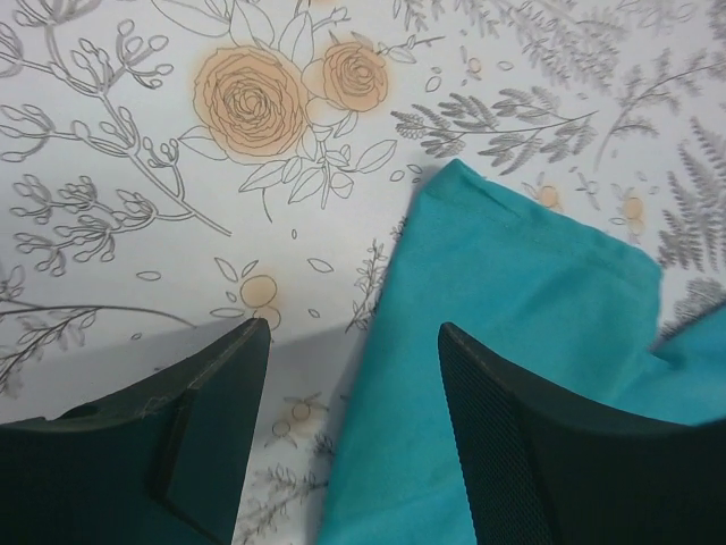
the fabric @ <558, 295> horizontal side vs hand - Right
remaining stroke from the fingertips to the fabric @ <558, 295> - 38 millimetres
